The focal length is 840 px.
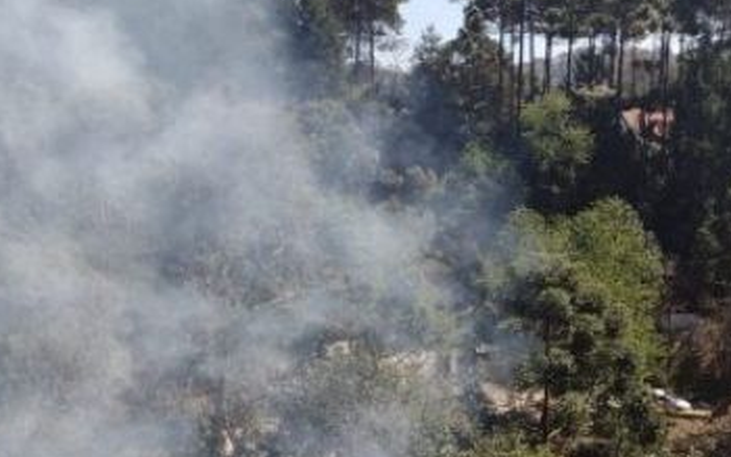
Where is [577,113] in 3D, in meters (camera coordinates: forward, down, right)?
(30.53, -4.29, 7.91)

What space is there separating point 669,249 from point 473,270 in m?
11.3

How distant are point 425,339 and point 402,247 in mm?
4276

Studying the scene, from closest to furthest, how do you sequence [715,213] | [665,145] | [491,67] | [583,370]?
1. [583,370]
2. [715,213]
3. [665,145]
4. [491,67]

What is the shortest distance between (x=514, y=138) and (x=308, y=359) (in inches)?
701

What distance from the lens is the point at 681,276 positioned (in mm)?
25001

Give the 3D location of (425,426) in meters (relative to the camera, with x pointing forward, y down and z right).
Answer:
(12.16, 2.91, 0.88)

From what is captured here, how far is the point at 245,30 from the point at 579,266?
54.0ft

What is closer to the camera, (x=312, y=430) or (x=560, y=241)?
(x=312, y=430)

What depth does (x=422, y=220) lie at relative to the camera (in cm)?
2239

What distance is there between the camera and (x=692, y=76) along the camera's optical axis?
1172 inches

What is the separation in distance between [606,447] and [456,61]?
2231 centimetres

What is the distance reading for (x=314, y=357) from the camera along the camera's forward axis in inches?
521

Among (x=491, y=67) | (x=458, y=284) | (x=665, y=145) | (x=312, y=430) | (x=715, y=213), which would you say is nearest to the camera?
(x=312, y=430)

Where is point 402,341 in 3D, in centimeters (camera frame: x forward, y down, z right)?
(1482, 200, 67)

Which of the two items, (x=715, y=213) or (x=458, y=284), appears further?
(x=715, y=213)

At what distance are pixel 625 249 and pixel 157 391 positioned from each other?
37.3ft

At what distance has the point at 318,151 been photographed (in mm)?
23179

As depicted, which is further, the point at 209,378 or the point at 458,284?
the point at 458,284

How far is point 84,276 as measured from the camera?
46.5 feet

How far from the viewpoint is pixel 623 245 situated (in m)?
19.3

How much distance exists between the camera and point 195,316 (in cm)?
1422

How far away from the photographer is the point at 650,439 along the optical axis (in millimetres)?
15059
